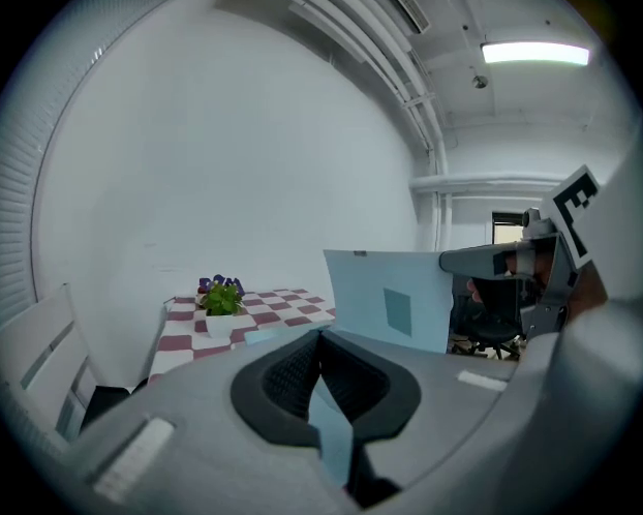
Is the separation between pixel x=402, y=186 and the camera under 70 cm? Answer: no
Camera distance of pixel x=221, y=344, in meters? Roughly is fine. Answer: 0.29
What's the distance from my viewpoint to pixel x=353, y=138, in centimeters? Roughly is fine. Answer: 104
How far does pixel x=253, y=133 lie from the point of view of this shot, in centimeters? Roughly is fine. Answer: 60
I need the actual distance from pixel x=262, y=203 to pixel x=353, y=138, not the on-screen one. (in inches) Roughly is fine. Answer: 37
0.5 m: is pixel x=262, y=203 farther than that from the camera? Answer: yes
